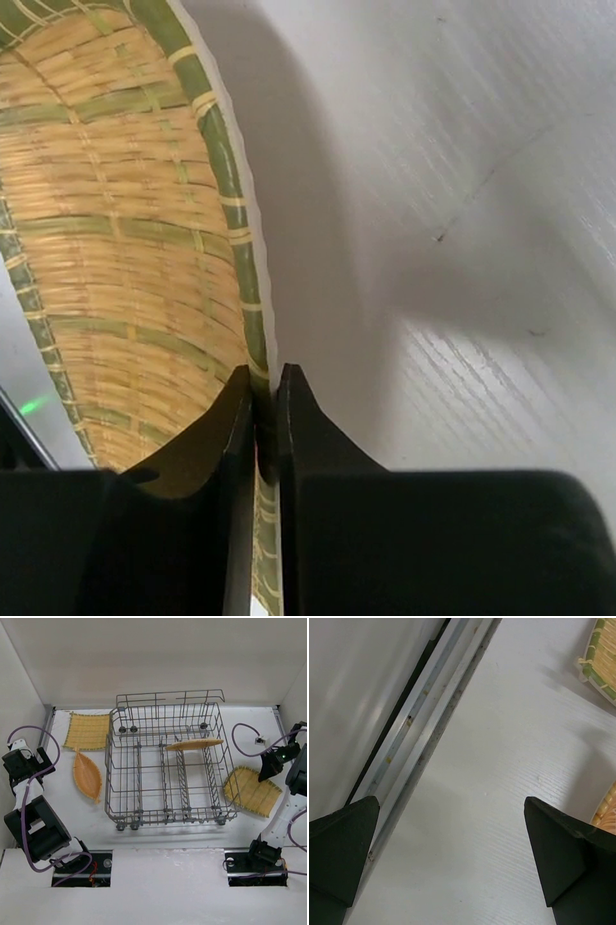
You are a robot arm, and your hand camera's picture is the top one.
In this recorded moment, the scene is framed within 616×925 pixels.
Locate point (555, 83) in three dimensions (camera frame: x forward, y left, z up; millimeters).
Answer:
(119, -58, 52)

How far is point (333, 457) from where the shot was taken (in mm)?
81

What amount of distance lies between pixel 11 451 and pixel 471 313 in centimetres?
34.6

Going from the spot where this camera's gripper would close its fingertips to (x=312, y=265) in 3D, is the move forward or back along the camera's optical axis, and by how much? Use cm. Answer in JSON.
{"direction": "forward", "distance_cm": 2.2}

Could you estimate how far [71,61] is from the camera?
167mm

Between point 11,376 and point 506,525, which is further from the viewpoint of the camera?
point 11,376

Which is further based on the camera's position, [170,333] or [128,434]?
[128,434]

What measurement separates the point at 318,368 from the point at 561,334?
0.081 metres

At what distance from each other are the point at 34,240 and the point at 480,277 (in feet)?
0.597

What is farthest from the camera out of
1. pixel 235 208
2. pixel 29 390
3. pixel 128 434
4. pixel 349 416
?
pixel 29 390

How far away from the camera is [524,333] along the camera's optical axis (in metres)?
0.146

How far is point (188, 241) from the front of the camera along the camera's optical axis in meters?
0.177

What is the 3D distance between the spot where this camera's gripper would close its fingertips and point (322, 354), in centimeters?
3.8

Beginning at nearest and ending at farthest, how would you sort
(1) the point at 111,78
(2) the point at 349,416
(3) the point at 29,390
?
1. (1) the point at 111,78
2. (2) the point at 349,416
3. (3) the point at 29,390

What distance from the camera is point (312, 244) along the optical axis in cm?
16.7

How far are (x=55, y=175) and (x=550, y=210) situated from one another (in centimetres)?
17.8

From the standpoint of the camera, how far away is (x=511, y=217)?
0.135 m

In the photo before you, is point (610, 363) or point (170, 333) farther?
point (170, 333)

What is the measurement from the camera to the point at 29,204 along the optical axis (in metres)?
0.209

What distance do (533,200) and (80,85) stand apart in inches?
5.93

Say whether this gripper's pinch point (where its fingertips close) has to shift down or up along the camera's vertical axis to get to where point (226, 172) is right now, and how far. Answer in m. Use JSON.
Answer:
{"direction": "up", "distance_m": 0.052}

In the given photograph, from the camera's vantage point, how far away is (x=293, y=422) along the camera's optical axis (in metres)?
0.097

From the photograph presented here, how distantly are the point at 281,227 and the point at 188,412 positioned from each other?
0.084 metres

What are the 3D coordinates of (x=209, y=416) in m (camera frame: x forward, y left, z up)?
(0.101, 0.020, -0.022)

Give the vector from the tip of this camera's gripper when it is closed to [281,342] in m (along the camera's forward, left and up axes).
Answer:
(0.042, 0.000, 0.008)

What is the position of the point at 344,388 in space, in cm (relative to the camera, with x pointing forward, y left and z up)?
(18.5, -1.3, -2.9)

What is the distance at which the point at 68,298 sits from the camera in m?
0.217
